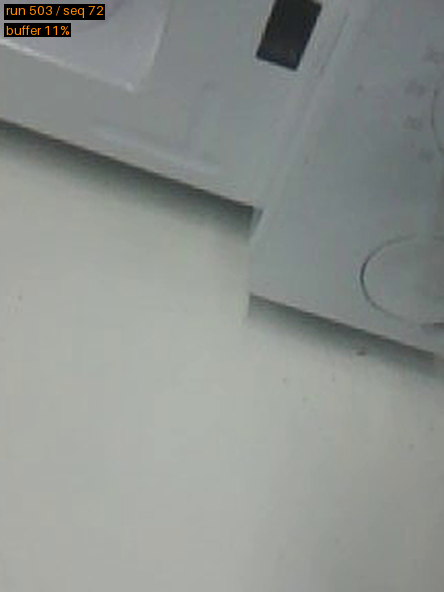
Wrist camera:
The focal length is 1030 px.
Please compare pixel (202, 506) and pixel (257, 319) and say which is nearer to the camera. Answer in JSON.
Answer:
{"value": "pixel (202, 506)"}
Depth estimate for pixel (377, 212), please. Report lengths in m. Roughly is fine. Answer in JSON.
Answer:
{"value_m": 0.28}
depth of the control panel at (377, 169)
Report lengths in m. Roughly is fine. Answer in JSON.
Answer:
{"value_m": 0.27}
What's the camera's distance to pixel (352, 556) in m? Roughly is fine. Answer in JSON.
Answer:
{"value_m": 0.28}
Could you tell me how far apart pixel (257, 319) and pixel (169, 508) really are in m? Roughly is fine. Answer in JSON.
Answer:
{"value_m": 0.07}
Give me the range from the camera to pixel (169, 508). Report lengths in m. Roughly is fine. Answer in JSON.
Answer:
{"value_m": 0.28}
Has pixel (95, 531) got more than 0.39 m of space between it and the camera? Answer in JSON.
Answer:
{"value": false}
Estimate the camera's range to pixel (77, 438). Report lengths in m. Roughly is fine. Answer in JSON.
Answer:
{"value_m": 0.28}
